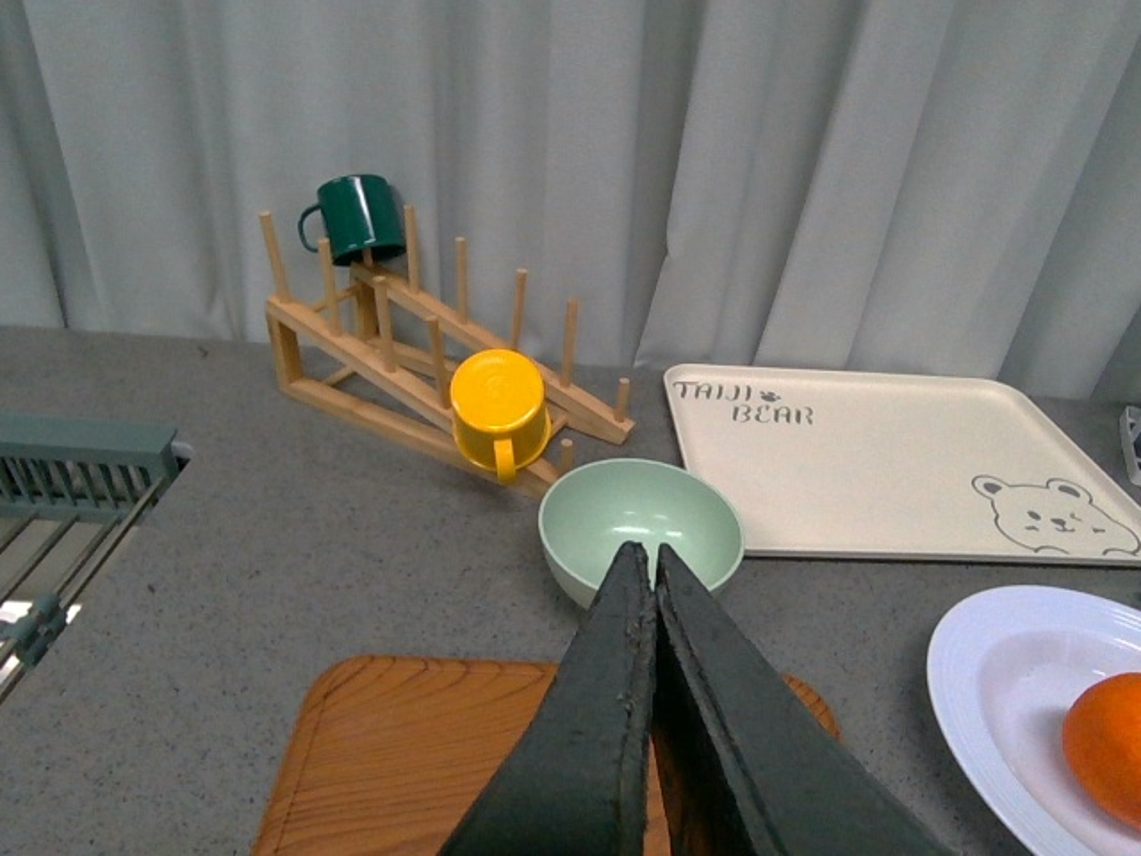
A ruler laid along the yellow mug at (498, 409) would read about 9.5 centimetres.
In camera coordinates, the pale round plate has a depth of 43.0 centimetres.
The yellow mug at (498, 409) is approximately 6.8 centimetres in width.
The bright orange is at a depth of 36.0 centimetres.
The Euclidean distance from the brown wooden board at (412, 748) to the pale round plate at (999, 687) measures 35.0 centimetres.
